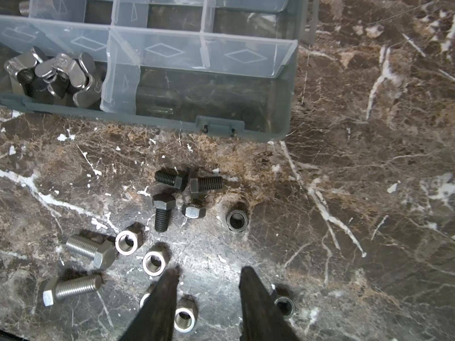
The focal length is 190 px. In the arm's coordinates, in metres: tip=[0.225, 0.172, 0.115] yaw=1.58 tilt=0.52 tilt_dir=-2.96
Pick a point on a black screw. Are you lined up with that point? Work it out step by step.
Black screw: at (173, 180)
Going straight down, the gripper lands at: (218, 226)
Offset right in the image ≈ -0.045 m
Offset up in the image ≈ 0.044 m
Image right, in the arm's axes = (cos(yaw), sin(yaw)) = (cos(1.58), sin(1.58)) = (-0.009, 1.000)
Image up, in the arm's axes = (-sin(yaw), cos(yaw)) = (-1.000, -0.009)
Move = offset right × image right + offset up × image up = -0.045 × (-0.009, 1.000) + 0.044 × (-1.000, -0.009) = (-0.044, -0.045) m
Target = tip + move = (0.225, 0.172) + (-0.044, -0.045) = (0.181, 0.127) m
Distance to move = √((-0.044)² + (-0.045)²) = 0.063 m
Lined up (within 0.02 m)? 0.063 ≥ 0.02, so no
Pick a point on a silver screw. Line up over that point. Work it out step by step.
Silver screw: at (101, 252)
Going straight down, the gripper lands at: (218, 226)
Offset right in the image ≈ -0.112 m
Offset up in the image ≈ -0.022 m
Image right, in the arm's axes = (cos(yaw), sin(yaw)) = (cos(1.58), sin(1.58)) = (-0.009, 1.000)
Image up, in the arm's axes = (-sin(yaw), cos(yaw)) = (-1.000, -0.009)
Move = offset right × image right + offset up × image up = -0.112 × (-0.009, 1.000) + (-0.022) × (-1.000, -0.009) = (0.023, -0.112) m
Target = tip + move = (0.225, 0.172) + (0.023, -0.112) = (0.248, 0.060) m
Distance to move = √(0.023² + (-0.112)²) = 0.114 m
Lined up to begin with (within 0.02 m)? 0.114 ≥ 0.02, so no
